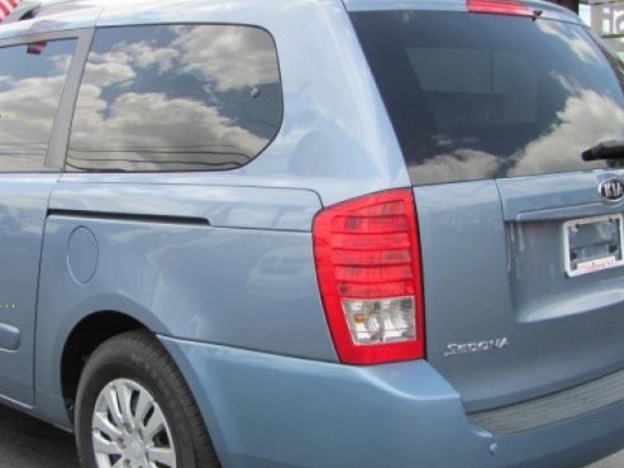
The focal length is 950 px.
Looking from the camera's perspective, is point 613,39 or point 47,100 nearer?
point 47,100

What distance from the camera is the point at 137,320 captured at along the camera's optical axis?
10.1ft

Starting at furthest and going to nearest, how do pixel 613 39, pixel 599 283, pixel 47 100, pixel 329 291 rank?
1. pixel 613 39
2. pixel 47 100
3. pixel 599 283
4. pixel 329 291

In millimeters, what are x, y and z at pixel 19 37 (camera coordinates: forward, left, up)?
(3938, 1228, 828)

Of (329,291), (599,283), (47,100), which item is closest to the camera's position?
(329,291)

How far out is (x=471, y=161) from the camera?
9.24 feet

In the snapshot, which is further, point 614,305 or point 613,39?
point 613,39

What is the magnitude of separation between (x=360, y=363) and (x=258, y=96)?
0.91 m

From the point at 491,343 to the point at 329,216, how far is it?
61cm

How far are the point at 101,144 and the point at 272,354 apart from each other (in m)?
1.13

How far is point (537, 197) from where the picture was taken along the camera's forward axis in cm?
289

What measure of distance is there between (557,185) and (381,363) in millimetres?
828

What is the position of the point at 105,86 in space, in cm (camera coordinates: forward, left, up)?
(344, 75, 54)

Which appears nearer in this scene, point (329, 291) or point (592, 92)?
point (329, 291)

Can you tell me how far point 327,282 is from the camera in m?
2.62

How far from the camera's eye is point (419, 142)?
9.02ft

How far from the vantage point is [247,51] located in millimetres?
3041

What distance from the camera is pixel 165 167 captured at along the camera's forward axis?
3.11m

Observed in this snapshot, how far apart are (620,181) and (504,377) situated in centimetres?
81

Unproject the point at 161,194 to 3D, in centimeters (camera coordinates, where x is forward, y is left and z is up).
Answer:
(303, 48, 13)

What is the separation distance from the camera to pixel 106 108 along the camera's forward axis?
11.2 ft

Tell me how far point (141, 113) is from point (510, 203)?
51.2 inches

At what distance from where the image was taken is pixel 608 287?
314 centimetres
